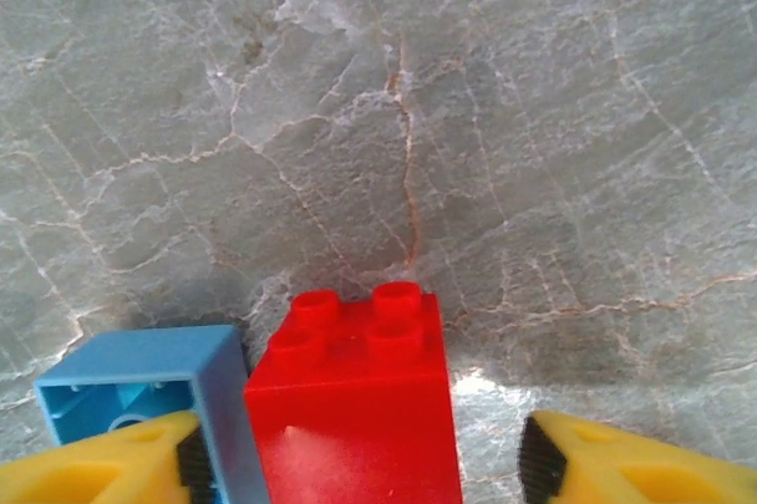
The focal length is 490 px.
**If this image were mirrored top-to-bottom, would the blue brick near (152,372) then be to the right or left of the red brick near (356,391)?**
left

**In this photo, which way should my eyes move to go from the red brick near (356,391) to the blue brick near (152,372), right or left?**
left

